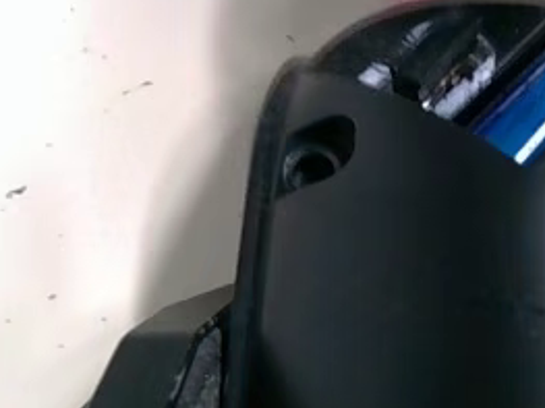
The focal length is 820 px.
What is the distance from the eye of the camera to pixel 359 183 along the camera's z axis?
8.7 cm

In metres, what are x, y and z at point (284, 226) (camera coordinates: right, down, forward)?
(0.002, 0.002, 0.087)

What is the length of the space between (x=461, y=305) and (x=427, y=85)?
2.9 centimetres

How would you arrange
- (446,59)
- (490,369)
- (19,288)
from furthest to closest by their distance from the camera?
(19,288) → (446,59) → (490,369)

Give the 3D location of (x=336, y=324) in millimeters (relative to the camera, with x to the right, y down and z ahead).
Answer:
(6, 12, 79)

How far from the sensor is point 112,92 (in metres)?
0.135

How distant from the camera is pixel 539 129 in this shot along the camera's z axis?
87 mm

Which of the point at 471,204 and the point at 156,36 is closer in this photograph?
the point at 471,204

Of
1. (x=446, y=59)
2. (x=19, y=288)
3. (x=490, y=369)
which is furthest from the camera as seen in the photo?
(x=19, y=288)

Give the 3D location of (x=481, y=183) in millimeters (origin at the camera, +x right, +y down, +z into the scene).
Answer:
(22, -2, 84)

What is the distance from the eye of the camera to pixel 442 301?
0.078 metres

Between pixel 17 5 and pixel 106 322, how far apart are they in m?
0.063

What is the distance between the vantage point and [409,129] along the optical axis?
8.9cm

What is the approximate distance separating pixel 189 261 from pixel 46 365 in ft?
0.075

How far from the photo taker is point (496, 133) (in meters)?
0.087

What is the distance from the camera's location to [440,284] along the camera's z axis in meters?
0.079

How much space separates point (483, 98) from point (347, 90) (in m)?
0.016

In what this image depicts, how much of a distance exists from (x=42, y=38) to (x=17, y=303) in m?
0.048

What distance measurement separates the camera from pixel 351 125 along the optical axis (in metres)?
0.092

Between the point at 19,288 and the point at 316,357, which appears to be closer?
the point at 316,357

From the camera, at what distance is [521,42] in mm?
94

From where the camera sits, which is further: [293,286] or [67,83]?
[67,83]

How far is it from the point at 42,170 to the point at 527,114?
7.5 centimetres
